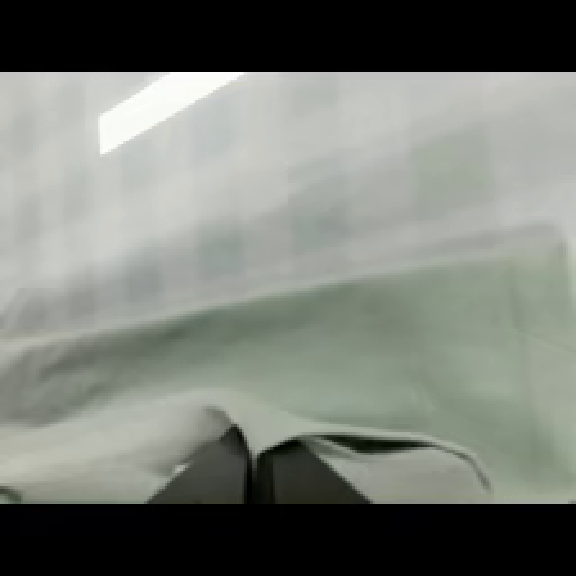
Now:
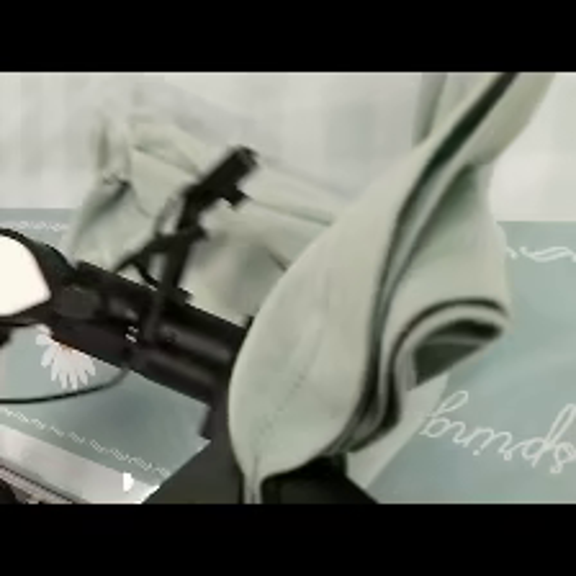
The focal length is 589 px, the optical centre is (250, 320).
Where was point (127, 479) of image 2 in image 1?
out of view
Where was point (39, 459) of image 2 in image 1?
out of view
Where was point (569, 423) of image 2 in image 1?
out of view
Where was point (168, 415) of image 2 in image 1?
out of view
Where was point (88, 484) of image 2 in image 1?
out of view
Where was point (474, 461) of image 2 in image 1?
out of view
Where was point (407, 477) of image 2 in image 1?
out of view
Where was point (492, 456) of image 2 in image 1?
out of view
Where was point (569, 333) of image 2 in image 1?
out of view
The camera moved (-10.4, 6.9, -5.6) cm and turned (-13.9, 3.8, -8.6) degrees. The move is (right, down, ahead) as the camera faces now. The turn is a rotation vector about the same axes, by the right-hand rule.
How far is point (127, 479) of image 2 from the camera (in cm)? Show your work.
In image 1: out of view, so can't triangulate
Depth by eye ≈ 61.7 cm
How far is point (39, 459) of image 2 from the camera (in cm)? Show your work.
In image 1: out of view, so can't triangulate
Depth by eye ≈ 71.1 cm
